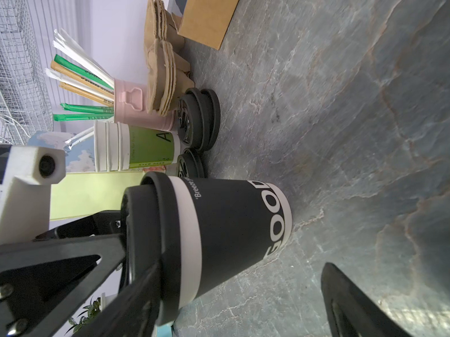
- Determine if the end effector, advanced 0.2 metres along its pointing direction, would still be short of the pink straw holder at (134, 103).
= Yes
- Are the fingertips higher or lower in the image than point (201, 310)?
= Higher
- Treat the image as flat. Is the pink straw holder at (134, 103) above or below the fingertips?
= Above
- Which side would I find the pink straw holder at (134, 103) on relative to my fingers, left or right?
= left
